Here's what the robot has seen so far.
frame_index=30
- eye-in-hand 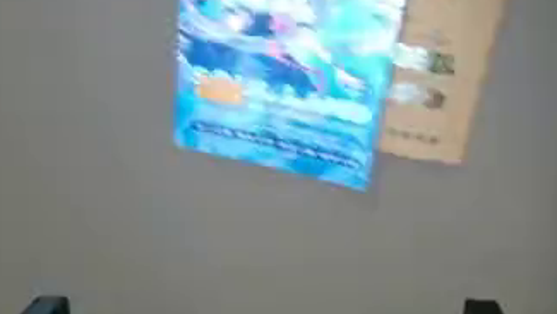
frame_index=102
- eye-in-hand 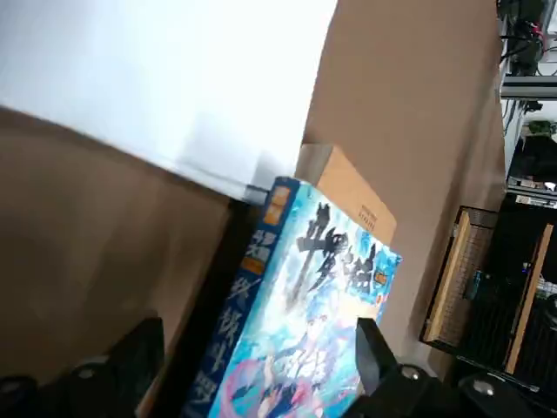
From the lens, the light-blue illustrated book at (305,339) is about 178 mm away.
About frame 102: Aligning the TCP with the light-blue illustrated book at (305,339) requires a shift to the right.
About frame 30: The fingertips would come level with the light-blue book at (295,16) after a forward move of 282 mm.
